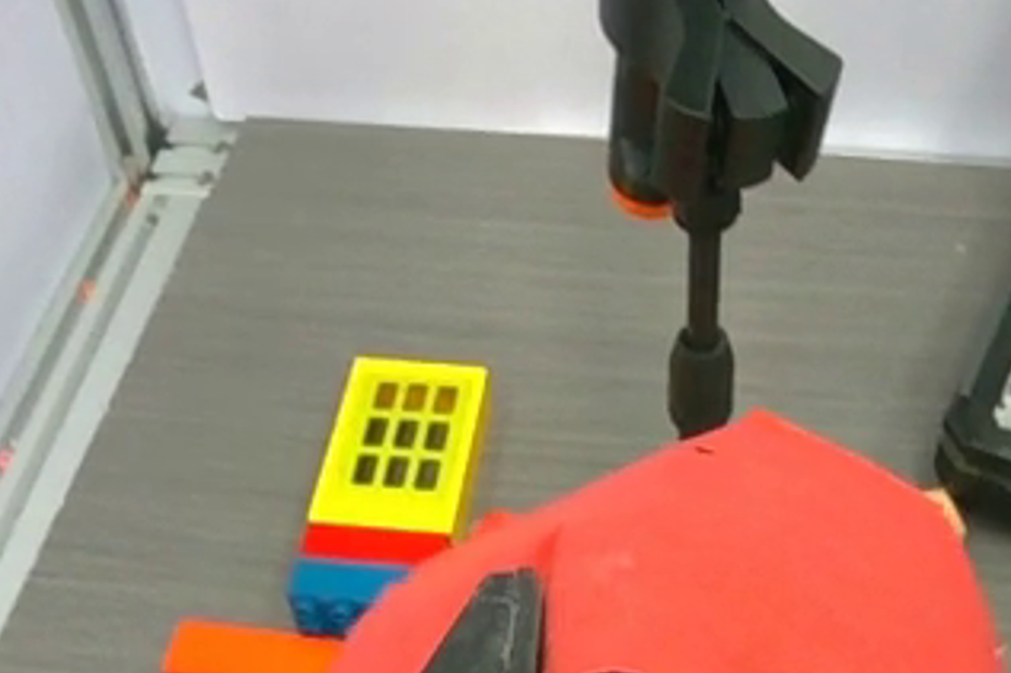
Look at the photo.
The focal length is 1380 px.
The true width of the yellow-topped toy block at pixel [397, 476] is 6.7cm.
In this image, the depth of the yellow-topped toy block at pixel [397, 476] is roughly 61.5cm.
